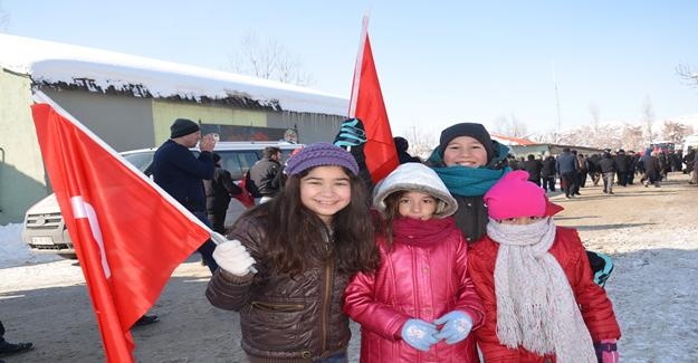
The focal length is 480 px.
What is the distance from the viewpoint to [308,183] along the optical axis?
87.0 inches

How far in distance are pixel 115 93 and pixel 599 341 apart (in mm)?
14867

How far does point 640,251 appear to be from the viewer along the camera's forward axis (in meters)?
7.17

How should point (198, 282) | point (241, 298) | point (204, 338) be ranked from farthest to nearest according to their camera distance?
point (198, 282), point (204, 338), point (241, 298)

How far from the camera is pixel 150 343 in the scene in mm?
4316

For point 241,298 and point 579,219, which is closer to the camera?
point 241,298

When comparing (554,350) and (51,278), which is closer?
(554,350)

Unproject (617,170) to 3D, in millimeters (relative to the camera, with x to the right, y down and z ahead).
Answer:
(12320, -513, 22203)

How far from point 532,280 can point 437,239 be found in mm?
479

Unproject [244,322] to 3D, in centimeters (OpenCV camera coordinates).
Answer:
(-47, 63, 218)

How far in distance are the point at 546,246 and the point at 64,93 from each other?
14085mm

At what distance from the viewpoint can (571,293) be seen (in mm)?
2184

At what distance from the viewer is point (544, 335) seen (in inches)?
88.0

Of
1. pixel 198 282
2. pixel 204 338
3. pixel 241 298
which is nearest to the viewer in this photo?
pixel 241 298

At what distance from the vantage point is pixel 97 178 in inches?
87.6

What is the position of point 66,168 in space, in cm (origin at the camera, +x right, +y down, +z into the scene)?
(-127, -6, 216)

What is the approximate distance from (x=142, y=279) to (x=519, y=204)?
5.74 feet

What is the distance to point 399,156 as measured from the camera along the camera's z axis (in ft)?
14.1

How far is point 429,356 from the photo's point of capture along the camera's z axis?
2141 millimetres

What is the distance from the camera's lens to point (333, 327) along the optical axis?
218cm

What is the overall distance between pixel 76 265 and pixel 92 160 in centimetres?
748

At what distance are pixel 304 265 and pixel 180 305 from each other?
4.05 m

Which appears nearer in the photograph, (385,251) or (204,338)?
(385,251)
